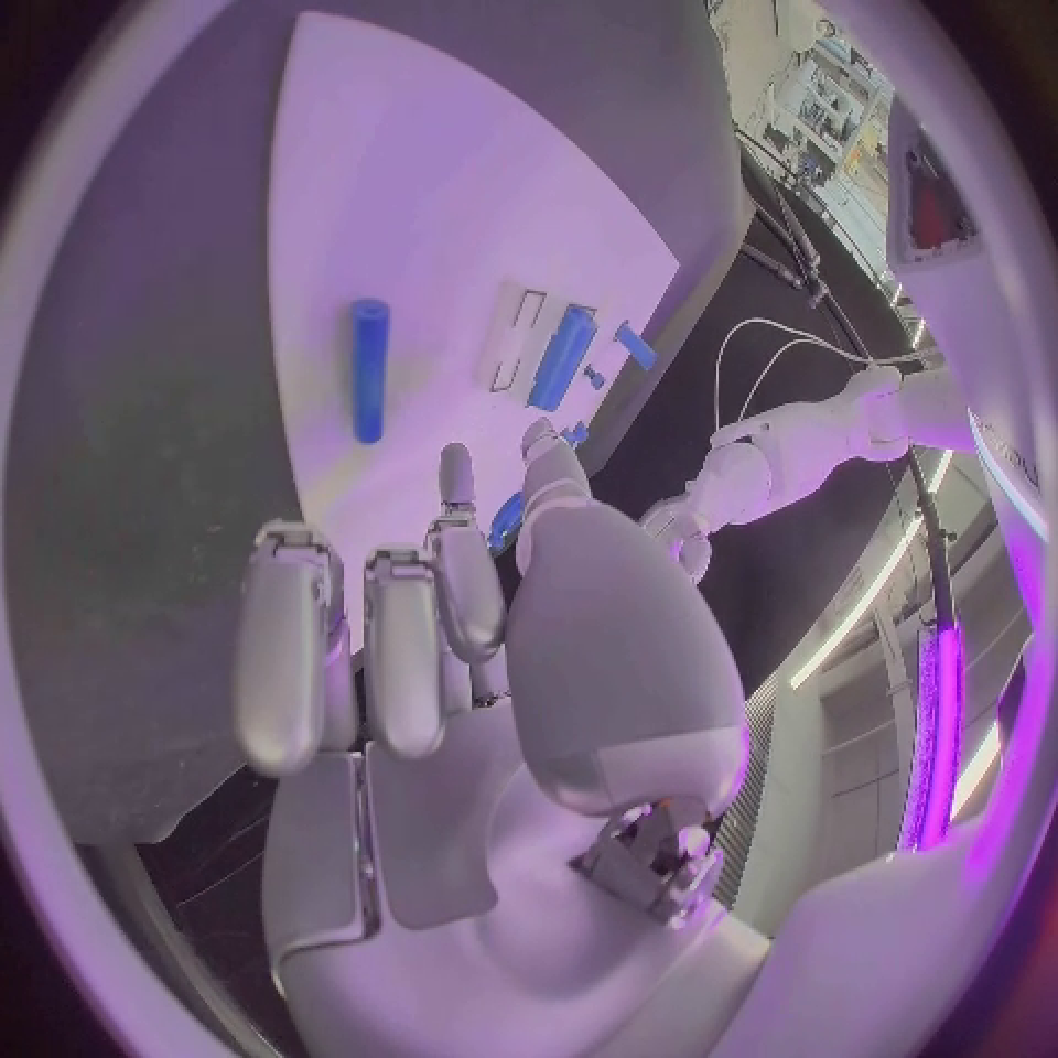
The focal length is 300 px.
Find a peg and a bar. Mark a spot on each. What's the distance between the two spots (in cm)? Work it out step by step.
Peg: at (369, 369), depth ≈ 9.5 cm
Bar: at (560, 358), depth ≈ 17.8 cm
Gap in the image plane ≈ 9.1 cm
Depth gap = 17.8 - 9.5 = 8.3 cm
Straight-line distance = sqrt(gap in the image plane^2 + depth gap^2) = sqrt(9.1^2 + 8.3^2) = 12.3 cm
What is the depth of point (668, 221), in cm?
19.6
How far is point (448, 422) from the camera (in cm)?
18.1
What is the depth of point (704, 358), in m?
0.589
